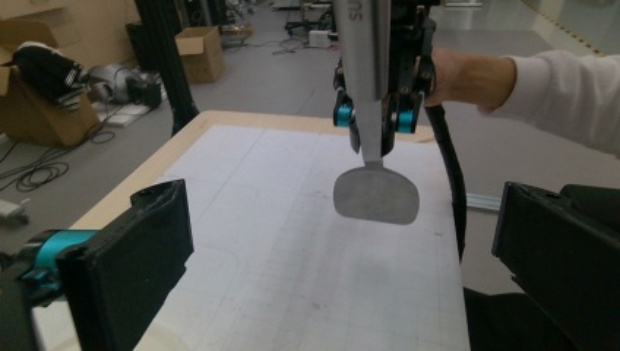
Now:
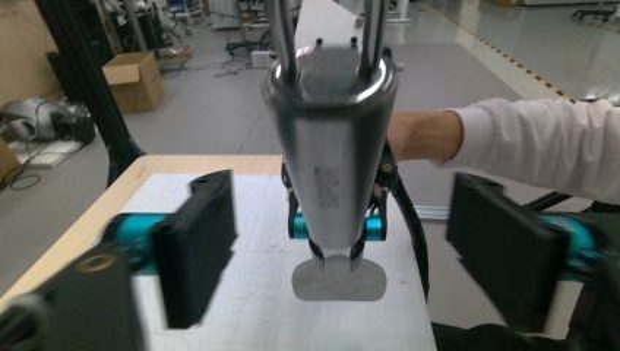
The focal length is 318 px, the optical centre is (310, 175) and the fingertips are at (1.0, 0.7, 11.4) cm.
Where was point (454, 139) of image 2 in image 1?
[504, 85]
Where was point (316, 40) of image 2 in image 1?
out of view
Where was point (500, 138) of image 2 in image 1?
[556, 88]
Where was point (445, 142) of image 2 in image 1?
[495, 86]
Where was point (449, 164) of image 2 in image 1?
[497, 112]
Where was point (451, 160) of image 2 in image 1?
[499, 107]
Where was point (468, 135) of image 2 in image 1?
[521, 82]
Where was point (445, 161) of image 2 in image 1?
[493, 109]
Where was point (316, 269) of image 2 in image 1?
[356, 184]
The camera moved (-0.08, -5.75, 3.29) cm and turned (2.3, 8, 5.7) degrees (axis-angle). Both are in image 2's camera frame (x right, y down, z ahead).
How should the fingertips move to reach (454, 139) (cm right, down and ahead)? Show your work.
Same point in image 1: (504, 85)
Lens distortion: small
With the camera's turn undone = (504, 85) rotated by (-2.3, -8, -5.7) degrees = (438, 89)
Parallax in y = 89 - 139 = -50 px
Pixels from centre = 89 - 175 = -86 px
Depth = (focal length * move down - pixels from centre * move ahead) / parallax = (318 * (-5.75) - (-86) * 3.29) / (-50) = (-1828.5 - (-282.94)) / (-50) = -1545.56 / (-50) = 30.9 cm
Right of the camera = (x - centre x) * depth / focal length = (454 - 310) * 30.9 / 318 = 14.0 cm
Down from the camera = (y - centre y) * depth / focal length = (139 - 175) * 30.9 / 318 = -3.5 cm
Offset = (right, down, depth) - fingertips = (14.0, -3.5, 30.9) - (1.0, 0.7, 11.4) = (13.0, -4.2, 19.5) cm
Between the fingers? no
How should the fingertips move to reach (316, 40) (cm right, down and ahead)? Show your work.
Same point in image 1: out of view, so can't triangulate
Depth: about 19.1 cm
Right of the camera = (x - centre x) * depth / focal length = (316 - 310) * 19.1 / 318 = 0.4 cm
Down from the camera = (y - centre y) * depth / focal length = (40 - 175) * 19.1 / 318 = -8.1 cm
Offset = (right, down, depth) - fingertips = (0.4, -8.1, 19.1) - (1.0, 0.7, 11.4) = (-0.6, -8.8, 7.7) cm
Between the fingers? no
